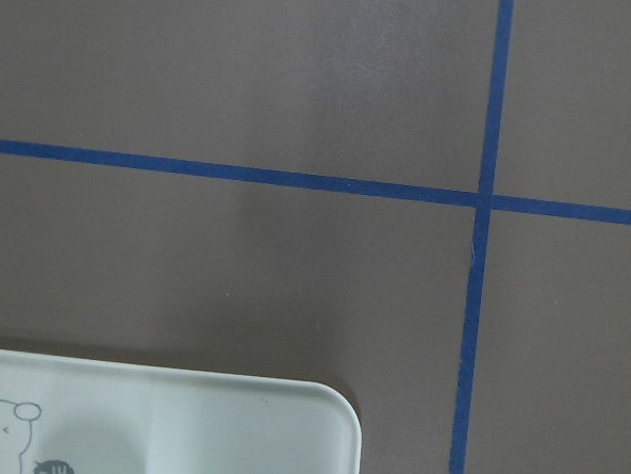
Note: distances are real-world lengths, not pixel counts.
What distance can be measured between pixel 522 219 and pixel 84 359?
0.315m

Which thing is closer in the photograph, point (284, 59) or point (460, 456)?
point (460, 456)

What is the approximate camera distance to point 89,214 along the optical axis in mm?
349

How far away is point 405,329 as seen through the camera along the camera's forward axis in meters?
0.334

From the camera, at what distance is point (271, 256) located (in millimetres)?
341

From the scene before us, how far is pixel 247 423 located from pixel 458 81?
27.6 centimetres

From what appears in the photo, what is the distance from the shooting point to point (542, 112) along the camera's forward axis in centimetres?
33.9

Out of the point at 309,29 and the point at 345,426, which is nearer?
the point at 345,426

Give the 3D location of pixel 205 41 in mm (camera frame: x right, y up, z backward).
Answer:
(-79, 141, -353)

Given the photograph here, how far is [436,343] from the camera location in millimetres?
332

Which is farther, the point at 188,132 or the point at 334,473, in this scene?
the point at 188,132

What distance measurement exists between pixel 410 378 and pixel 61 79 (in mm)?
327

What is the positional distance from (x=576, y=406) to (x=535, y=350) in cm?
4.5

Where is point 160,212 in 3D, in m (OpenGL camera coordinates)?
(-0.110, 0.017, -0.347)

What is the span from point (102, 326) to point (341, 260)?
0.172 m

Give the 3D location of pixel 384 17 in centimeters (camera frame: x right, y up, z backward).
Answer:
(4.9, 15.6, -34.8)

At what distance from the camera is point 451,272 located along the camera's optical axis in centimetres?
33.5

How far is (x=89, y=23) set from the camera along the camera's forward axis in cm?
35.9

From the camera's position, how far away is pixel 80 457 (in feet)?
1.099

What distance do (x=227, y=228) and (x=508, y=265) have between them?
195 mm

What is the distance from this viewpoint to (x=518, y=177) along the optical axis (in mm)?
337
